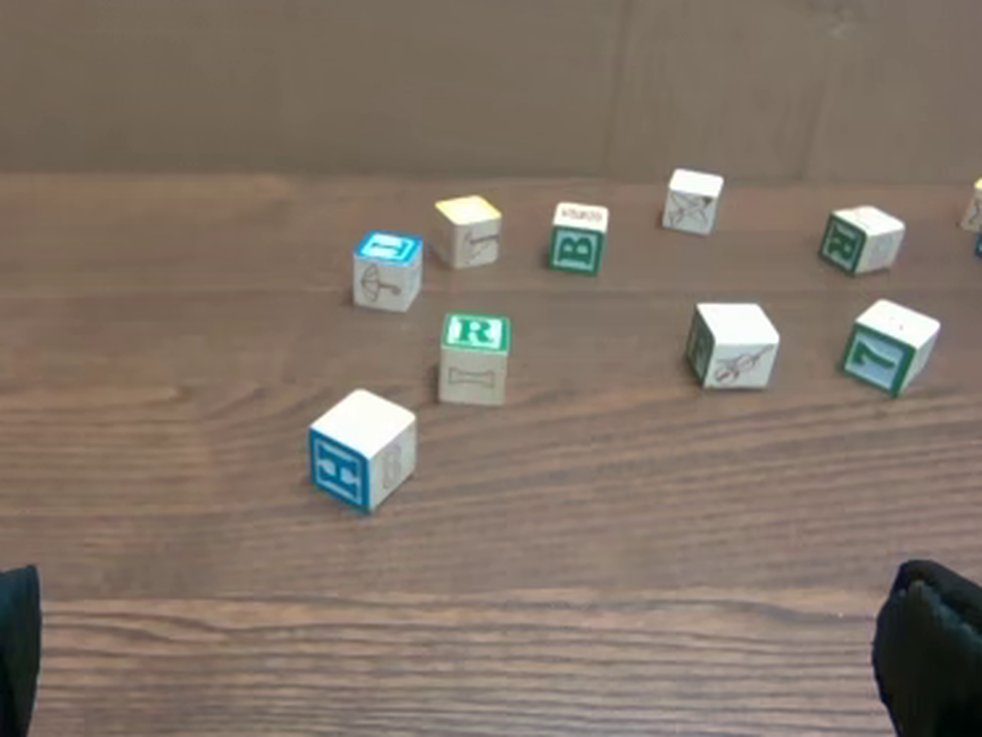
If a robot asked for the rightmost of the pale wooden cube at pixel <360, 439> and the half-hidden cube at pixel <893, 334> picked the pale wooden cube at pixel <360, 439>, did it make a mistake? yes
Suppose the robot is aiming for the half-hidden cube at pixel <893, 334> but is positioned above the pale wooden cube at pixel <360, 439> by mistake. To fix this, should it move left or right? right
